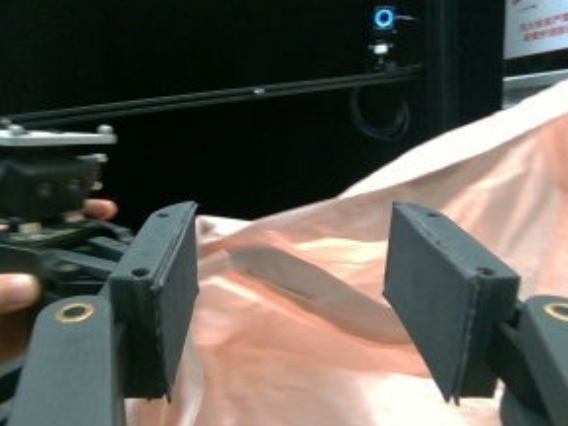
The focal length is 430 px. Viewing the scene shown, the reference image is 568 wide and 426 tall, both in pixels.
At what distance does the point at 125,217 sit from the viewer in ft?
4.414

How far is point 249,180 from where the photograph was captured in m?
1.504

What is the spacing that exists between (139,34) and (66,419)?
1370mm

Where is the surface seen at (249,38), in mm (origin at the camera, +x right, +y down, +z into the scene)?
(-113, -567, 1376)

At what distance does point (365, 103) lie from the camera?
1.636 metres

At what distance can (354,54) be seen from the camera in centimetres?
154.9

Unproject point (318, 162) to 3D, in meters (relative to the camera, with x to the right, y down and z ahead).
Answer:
(0.126, -0.188, 1.608)

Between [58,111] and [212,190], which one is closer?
[58,111]

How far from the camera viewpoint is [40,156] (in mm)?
234

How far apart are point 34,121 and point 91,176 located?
103.9 cm

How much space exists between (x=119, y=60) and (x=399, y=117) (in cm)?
104.7

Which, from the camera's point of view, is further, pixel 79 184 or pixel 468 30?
pixel 468 30

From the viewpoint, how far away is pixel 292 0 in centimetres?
141.2

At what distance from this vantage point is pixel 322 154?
1.609 m

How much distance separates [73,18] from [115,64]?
0.158 meters

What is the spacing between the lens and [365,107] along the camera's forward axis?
1.639 metres

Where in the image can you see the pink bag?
(470,198)

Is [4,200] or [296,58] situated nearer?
[4,200]
